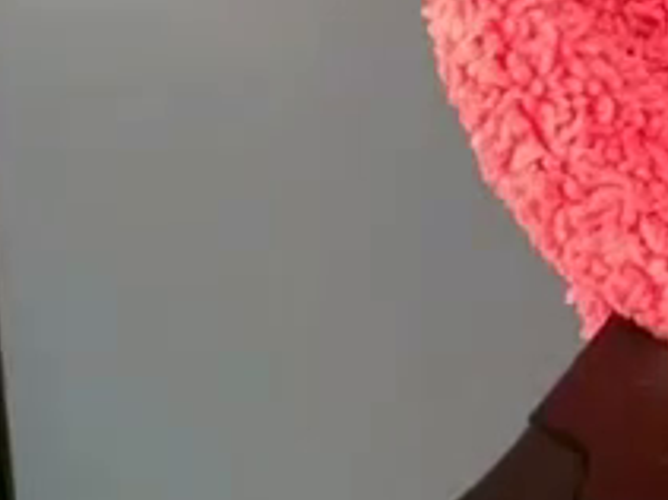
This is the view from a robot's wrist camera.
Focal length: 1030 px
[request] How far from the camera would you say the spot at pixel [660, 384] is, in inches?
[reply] Its depth is about 3.1 in.
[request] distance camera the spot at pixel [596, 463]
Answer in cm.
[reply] About 6.7 cm.
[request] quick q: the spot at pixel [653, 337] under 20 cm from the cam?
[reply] Yes.
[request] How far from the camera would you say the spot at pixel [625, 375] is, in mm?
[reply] 80 mm.
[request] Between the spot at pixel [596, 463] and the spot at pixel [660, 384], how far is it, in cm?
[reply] I'd say 1.5 cm.
